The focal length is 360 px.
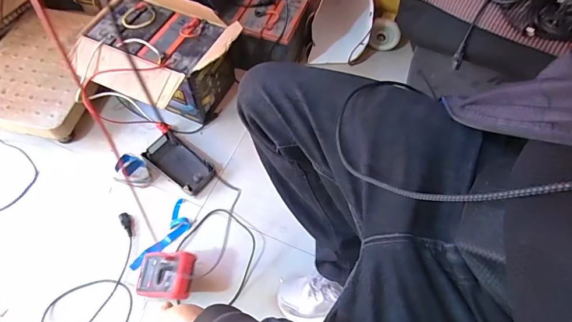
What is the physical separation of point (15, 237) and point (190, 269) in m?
0.492

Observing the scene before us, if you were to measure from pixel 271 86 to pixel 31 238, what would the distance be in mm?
744

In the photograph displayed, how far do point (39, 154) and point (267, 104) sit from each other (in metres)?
0.748

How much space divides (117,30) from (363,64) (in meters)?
0.716

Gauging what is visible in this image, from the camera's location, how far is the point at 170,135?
99.1cm

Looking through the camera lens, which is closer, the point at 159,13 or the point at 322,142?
the point at 322,142

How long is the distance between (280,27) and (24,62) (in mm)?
705

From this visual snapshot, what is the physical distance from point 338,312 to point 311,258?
460mm

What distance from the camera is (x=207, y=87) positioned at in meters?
0.949

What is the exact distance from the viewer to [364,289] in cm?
39.4

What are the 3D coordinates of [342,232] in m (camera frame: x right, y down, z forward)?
(0.098, 0.123, 0.622)

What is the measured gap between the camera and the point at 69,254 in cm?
85.5

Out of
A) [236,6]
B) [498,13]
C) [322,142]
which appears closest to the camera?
[322,142]

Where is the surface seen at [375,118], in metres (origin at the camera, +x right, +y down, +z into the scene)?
(0.114, -0.054, 0.461)

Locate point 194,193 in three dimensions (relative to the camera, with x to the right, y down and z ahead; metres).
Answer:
(-0.232, 0.084, 0.916)

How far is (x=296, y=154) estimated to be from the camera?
0.534 meters

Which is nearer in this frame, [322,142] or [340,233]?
[322,142]

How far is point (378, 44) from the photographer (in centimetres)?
115.9

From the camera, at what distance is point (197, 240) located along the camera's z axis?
86.5 cm

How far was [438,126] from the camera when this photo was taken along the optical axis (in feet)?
1.462

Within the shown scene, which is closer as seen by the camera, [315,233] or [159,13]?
[315,233]

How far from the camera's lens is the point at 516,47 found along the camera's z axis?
727 mm

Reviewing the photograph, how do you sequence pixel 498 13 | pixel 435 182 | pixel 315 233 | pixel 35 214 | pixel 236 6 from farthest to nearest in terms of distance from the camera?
pixel 236 6 → pixel 35 214 → pixel 498 13 → pixel 315 233 → pixel 435 182
